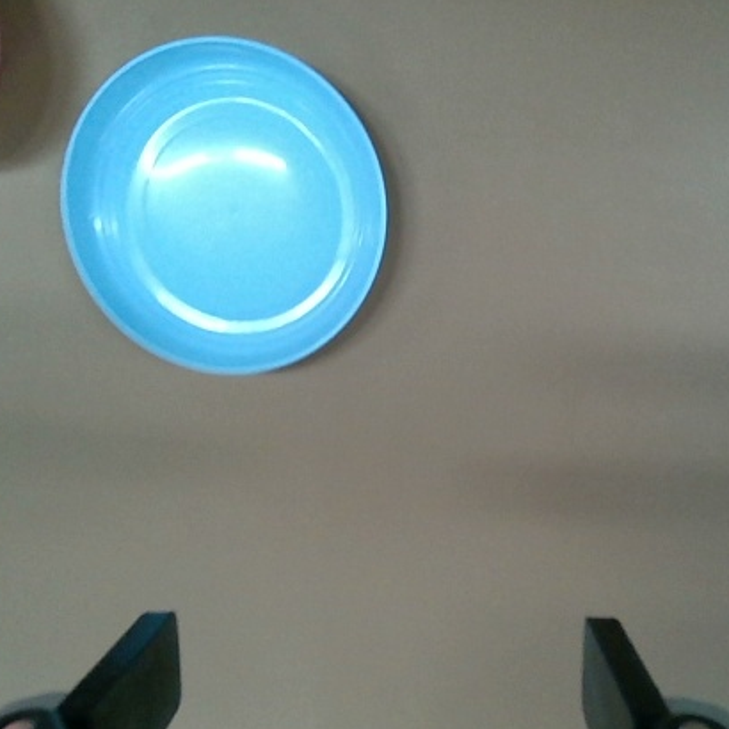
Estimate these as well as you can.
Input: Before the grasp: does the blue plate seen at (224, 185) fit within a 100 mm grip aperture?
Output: no
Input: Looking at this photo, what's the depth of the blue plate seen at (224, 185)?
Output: 42.8 cm
